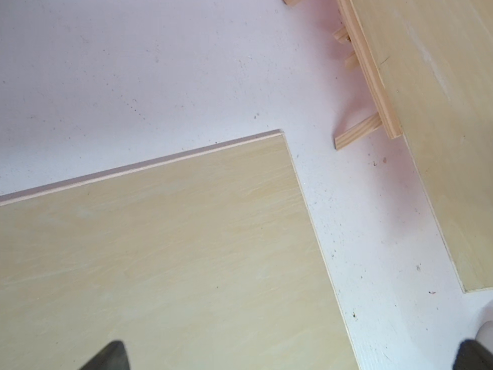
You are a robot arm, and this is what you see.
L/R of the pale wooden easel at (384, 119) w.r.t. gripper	Right.
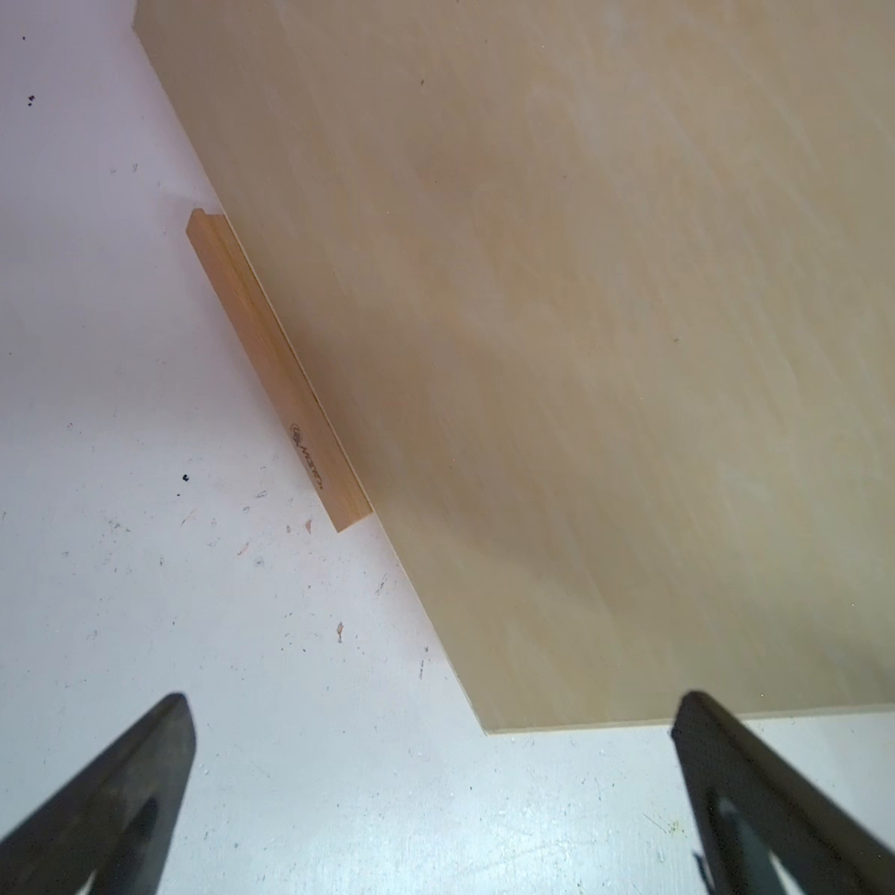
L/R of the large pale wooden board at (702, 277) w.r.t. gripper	Right.
